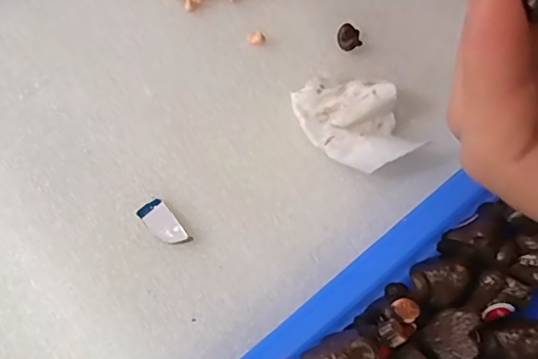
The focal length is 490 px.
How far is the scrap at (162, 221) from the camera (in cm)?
19.2
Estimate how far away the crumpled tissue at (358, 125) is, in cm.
19.6
